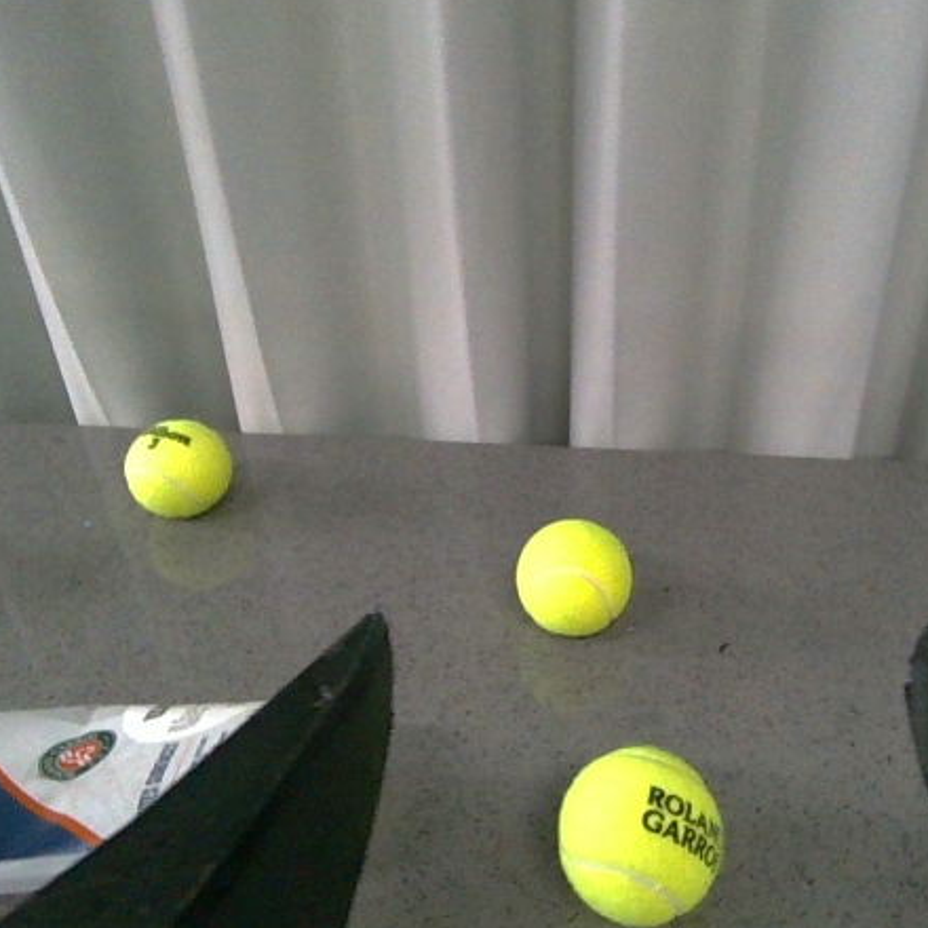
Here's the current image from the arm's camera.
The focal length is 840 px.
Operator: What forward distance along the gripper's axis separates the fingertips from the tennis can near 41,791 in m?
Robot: 0.152
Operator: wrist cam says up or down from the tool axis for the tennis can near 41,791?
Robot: down
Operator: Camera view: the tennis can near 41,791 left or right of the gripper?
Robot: left
